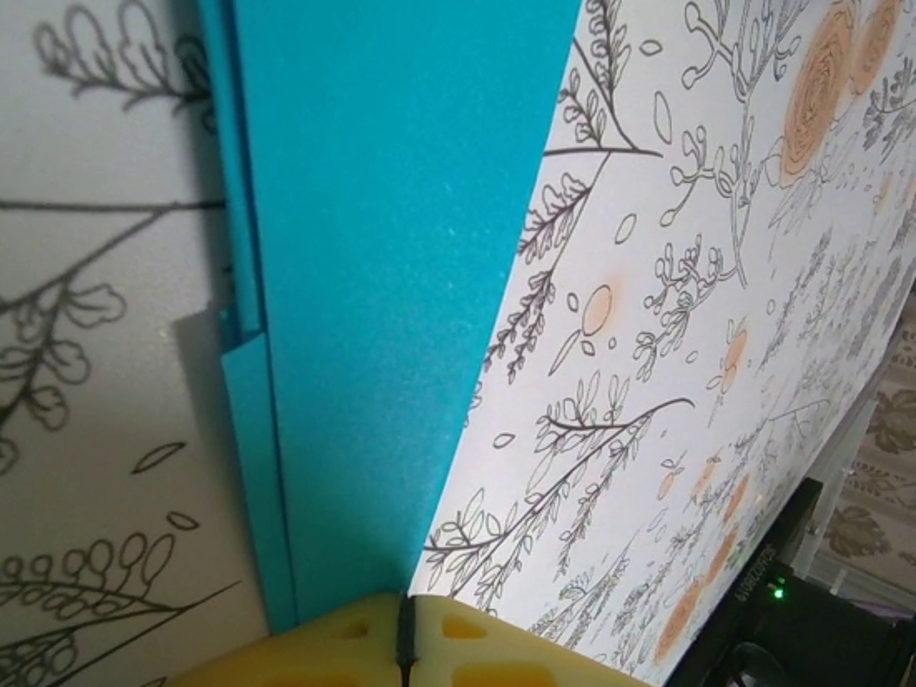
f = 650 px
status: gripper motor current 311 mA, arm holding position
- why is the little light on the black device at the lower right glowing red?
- it isn't red, the little light is glowing green.
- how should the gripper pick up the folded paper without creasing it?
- gently, with a light grip
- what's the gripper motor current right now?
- the gripper motor current is 311 mA.
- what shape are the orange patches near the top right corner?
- rounded ovals with rings inside
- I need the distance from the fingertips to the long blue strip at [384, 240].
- Estimated at 58 millimetres.
